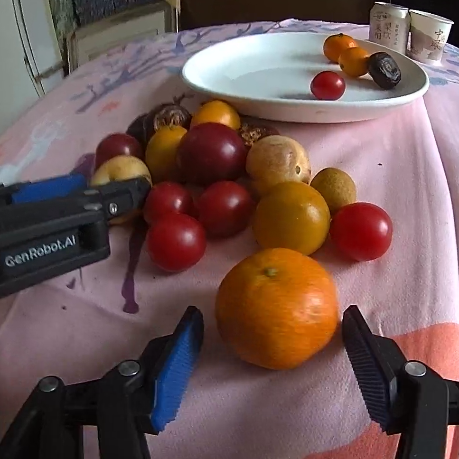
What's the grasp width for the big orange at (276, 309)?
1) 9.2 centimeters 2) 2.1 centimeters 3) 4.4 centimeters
3) 4.4 centimeters
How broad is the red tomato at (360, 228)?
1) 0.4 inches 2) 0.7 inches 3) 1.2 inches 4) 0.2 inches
3) 1.2 inches
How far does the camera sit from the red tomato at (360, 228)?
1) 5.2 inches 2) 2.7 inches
1) 5.2 inches
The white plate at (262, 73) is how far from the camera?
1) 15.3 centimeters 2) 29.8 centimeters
2) 29.8 centimeters
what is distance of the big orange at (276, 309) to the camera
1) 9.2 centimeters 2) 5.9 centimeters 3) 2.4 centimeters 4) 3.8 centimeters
1) 9.2 centimeters
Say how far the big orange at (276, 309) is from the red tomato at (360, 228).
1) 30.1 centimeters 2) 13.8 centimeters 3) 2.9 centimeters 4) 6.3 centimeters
4) 6.3 centimeters
